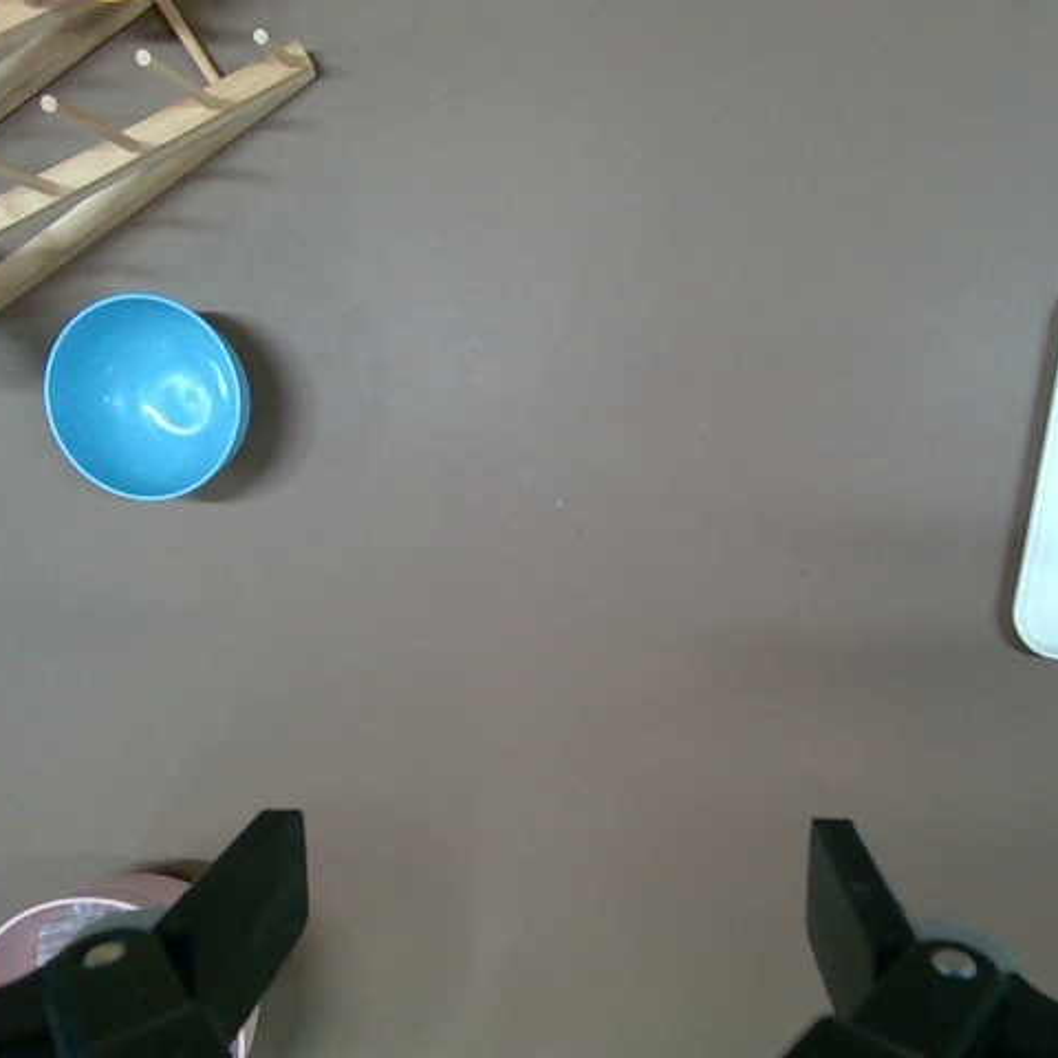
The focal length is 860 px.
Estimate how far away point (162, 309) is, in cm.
56.1
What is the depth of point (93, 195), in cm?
55.9
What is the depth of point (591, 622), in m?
0.622
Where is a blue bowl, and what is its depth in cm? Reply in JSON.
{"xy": [144, 384], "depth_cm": 59.7}
